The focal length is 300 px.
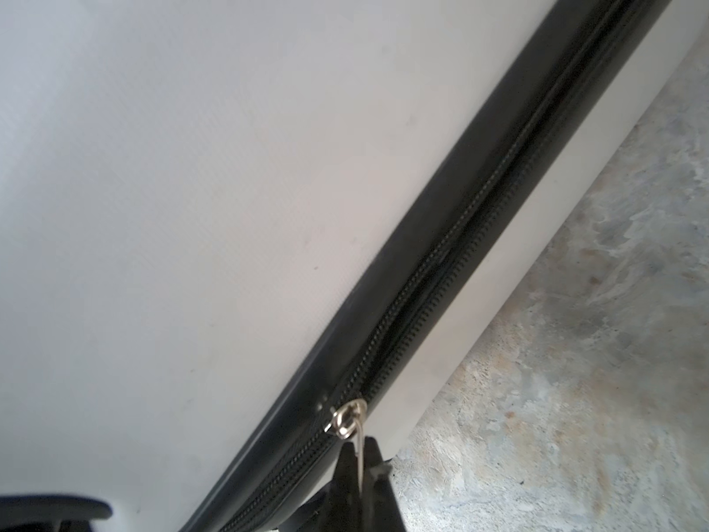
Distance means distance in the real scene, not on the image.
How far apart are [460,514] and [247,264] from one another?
0.703 ft

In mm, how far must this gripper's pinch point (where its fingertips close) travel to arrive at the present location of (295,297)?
53

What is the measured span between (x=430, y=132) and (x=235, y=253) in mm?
52

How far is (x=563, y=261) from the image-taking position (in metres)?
0.198

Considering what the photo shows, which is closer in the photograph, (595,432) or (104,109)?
(104,109)

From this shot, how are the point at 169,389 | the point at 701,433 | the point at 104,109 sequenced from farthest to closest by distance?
the point at 701,433 > the point at 169,389 > the point at 104,109

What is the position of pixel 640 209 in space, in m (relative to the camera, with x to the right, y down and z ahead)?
(0.172, -0.031, 0.184)

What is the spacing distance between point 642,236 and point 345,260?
0.200 meters

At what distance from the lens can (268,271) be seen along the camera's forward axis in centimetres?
6.9

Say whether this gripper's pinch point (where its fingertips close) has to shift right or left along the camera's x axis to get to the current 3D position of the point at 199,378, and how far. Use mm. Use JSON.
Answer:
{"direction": "left", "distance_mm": 37}

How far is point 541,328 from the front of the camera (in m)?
0.193

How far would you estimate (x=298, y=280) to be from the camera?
0.074 meters

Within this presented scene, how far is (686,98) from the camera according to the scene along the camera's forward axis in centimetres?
18.9

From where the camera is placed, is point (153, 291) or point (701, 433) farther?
point (701, 433)

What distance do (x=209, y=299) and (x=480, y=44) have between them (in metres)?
0.081

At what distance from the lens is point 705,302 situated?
0.157 metres

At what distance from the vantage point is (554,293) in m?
0.195

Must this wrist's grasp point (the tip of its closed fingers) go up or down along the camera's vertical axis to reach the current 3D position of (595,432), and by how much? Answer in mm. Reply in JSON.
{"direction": "down", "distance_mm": 31}

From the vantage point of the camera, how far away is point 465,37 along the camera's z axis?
0.224 ft

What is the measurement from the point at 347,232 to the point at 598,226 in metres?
0.197

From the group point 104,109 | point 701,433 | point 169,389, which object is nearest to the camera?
point 104,109

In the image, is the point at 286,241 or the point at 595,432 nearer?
the point at 286,241

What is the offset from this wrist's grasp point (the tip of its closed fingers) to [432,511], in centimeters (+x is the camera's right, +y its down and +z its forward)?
(5.5, 10.0, 10.3)

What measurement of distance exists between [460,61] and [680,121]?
211mm

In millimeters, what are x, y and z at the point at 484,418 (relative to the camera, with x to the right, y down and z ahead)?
(87, 96, 195)

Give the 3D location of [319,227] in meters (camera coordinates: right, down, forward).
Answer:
(-0.008, -0.008, 0.069)

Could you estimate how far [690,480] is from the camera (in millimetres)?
140
